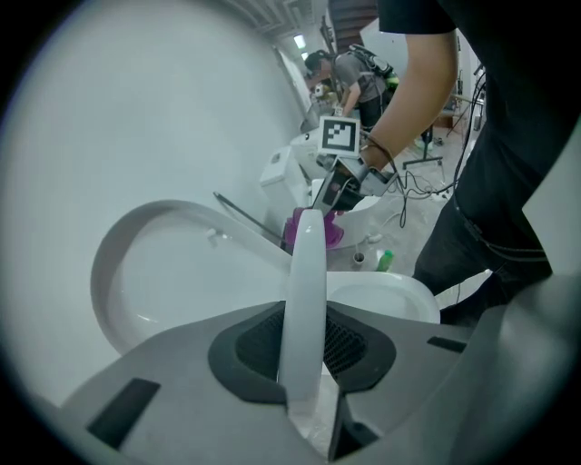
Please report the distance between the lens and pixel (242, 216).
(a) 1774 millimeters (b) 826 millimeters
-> (b)
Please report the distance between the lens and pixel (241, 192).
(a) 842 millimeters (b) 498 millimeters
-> (a)
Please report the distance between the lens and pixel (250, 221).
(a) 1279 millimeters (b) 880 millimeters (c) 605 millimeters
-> (b)
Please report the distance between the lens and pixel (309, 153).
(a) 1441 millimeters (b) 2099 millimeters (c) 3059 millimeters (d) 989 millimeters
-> (a)
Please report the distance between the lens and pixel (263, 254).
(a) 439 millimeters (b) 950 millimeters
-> (a)
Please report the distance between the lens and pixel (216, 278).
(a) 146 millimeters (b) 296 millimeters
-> (b)
